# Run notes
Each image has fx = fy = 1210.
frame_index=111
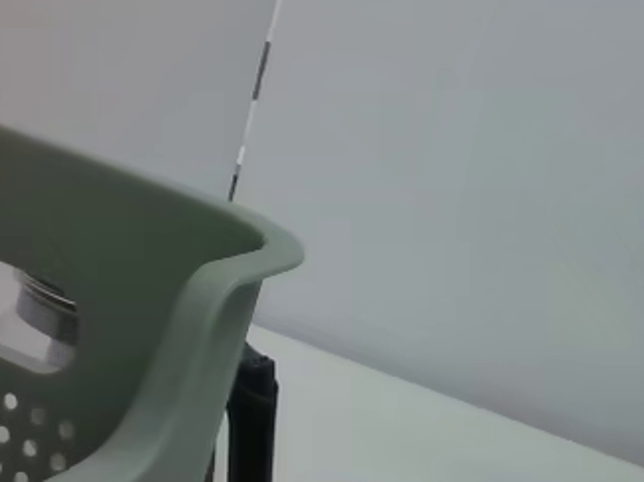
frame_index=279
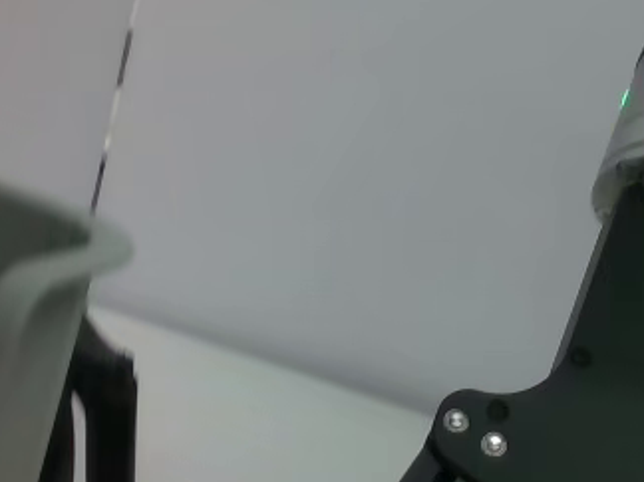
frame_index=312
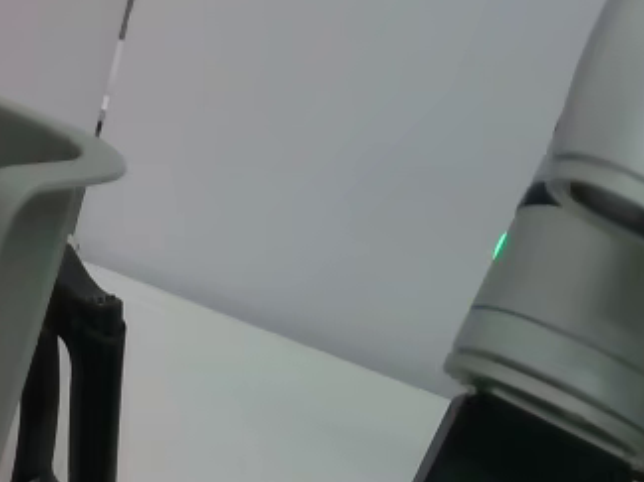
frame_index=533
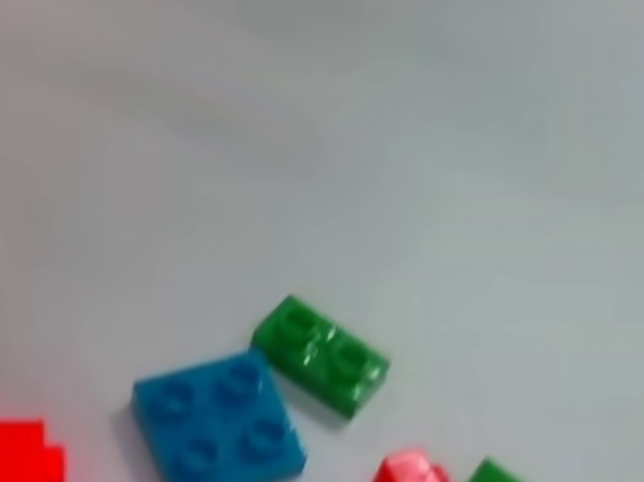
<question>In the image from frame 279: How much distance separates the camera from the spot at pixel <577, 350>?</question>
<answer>0.283 meters.</answer>
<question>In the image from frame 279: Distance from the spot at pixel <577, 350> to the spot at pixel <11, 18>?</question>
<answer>0.563 meters.</answer>
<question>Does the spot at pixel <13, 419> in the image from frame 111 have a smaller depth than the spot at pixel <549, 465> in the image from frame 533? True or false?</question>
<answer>False.</answer>
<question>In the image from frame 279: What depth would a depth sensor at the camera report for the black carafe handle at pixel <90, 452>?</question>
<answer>0.465 meters.</answer>
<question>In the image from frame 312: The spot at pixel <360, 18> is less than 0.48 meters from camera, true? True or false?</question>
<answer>False.</answer>
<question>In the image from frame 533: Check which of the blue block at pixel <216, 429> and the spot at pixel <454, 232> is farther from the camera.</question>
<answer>The spot at pixel <454, 232>.</answer>
